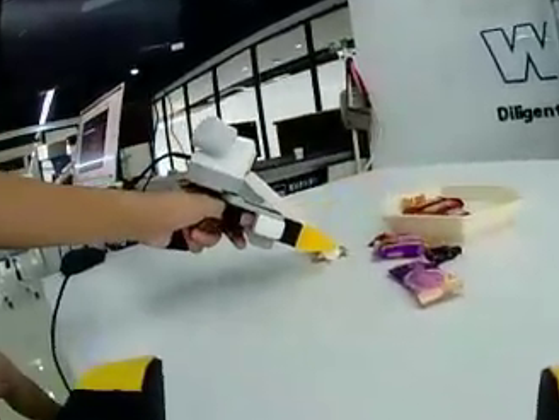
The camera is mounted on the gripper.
<question>Find the distance between the spot at (334, 128) and the camera.</question>
<answer>~294.0cm</answer>
<question>The spot at (232, 149) — depth?</question>
<answer>~37.5cm</answer>
<question>In this picture, how far from the camera is the spot at (377, 140)?</question>
<answer>~289.8cm</answer>
<question>What's the z-distance of the spot at (353, 151) from the camera?</question>
<answer>~276.5cm</answer>
